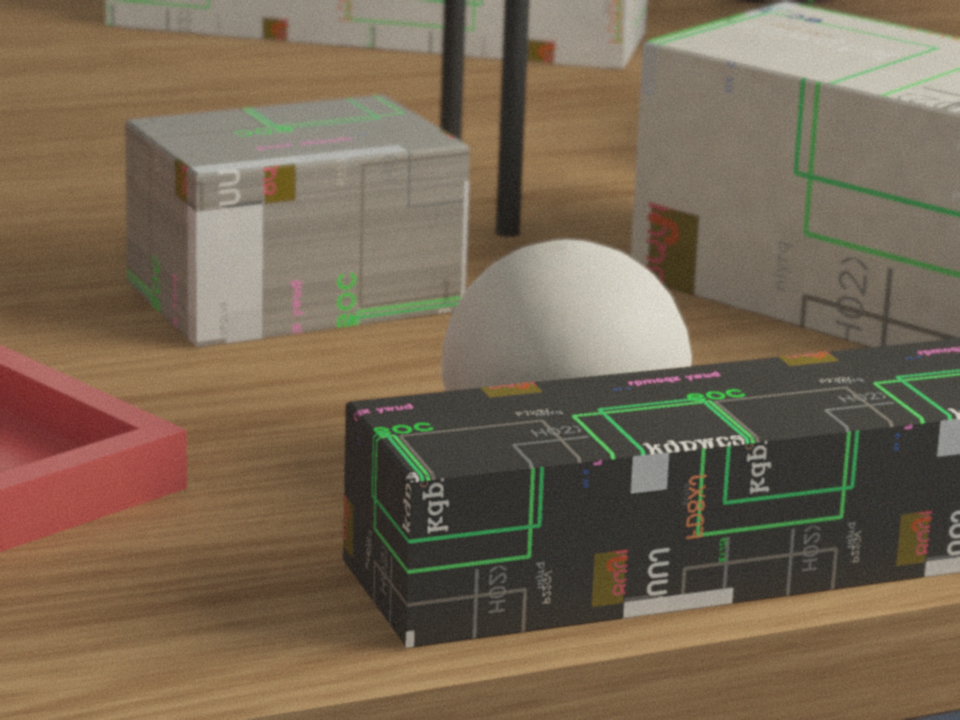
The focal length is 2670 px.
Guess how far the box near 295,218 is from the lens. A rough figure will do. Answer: It's 0.69 m away.
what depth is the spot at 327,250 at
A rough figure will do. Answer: It's 0.70 m away.
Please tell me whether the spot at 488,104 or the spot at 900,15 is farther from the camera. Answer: Farther: the spot at 900,15
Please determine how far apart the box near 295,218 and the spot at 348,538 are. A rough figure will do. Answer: About 0.14 m.
